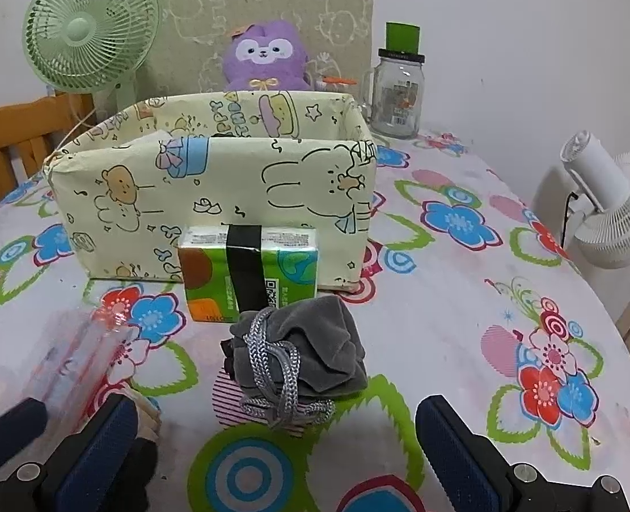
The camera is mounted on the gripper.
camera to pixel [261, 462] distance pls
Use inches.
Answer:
5.1 inches
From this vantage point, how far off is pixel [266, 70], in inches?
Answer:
18.9 inches
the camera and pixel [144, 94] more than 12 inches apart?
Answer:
yes
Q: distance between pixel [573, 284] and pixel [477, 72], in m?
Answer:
0.513 metres
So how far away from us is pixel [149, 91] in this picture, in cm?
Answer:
58.7 centimetres
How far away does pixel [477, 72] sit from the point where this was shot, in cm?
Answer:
57.3 centimetres
